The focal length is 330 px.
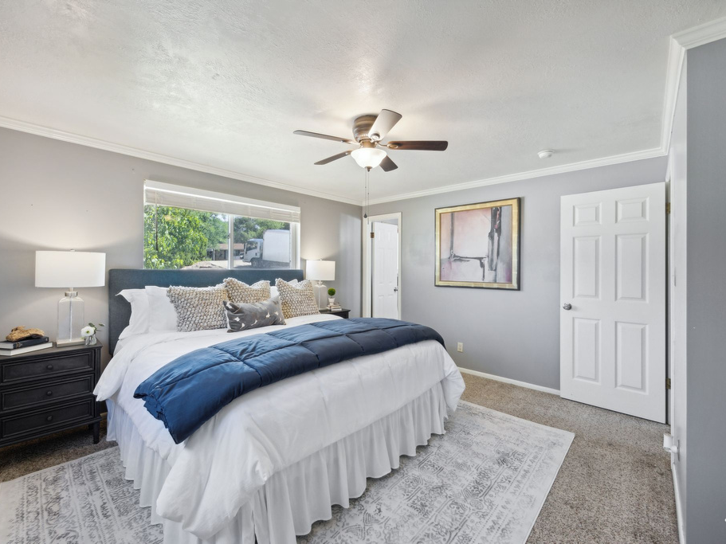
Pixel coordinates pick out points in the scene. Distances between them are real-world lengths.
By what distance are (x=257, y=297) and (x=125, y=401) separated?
143cm

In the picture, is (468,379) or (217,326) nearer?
(217,326)

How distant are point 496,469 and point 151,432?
2.09 meters

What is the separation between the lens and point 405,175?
152 inches

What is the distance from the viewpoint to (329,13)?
1.44 meters

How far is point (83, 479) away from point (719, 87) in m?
3.96

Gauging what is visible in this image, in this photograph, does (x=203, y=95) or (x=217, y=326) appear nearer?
(x=203, y=95)

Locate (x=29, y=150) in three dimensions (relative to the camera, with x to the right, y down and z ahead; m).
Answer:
(-2.62, -0.96, 2.48)

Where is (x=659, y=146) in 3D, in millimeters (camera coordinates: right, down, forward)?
(2584, -1100, 2952)

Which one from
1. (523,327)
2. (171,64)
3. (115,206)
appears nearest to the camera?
(171,64)

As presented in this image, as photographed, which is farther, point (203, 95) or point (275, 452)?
point (203, 95)

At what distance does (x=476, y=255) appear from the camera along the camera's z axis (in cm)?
416

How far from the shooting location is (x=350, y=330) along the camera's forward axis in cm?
238

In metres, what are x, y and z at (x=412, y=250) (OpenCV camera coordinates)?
(0.71, -0.31, 4.79)

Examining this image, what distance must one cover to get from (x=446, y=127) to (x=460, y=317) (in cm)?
254

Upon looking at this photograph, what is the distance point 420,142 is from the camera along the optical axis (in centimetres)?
225

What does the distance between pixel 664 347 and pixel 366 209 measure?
391 cm

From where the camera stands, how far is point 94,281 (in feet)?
8.07

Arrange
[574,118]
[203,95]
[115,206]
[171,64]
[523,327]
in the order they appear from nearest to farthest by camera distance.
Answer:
[171,64]
[203,95]
[574,118]
[115,206]
[523,327]

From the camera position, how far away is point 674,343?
7.65ft

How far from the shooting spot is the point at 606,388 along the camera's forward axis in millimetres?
3213

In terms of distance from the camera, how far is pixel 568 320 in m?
3.44

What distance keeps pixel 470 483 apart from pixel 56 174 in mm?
3862
